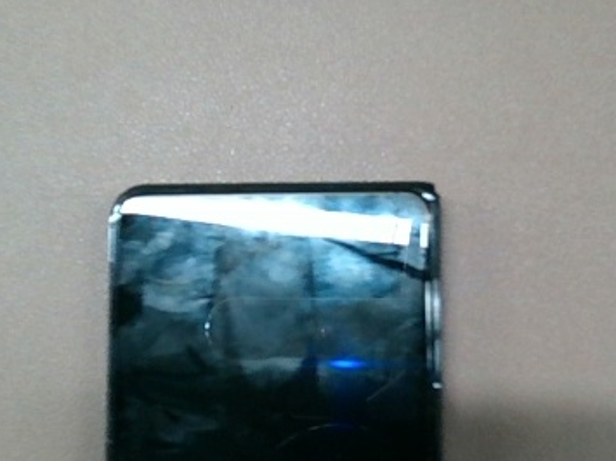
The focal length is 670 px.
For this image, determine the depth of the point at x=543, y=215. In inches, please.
5.9 inches.
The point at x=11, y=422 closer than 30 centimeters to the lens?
Yes.
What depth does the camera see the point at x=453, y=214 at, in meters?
0.152 meters.
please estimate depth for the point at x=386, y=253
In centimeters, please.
14.1 centimeters.
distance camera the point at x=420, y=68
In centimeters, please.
15.7 centimeters.
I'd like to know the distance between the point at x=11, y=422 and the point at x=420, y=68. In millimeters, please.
124 millimeters.
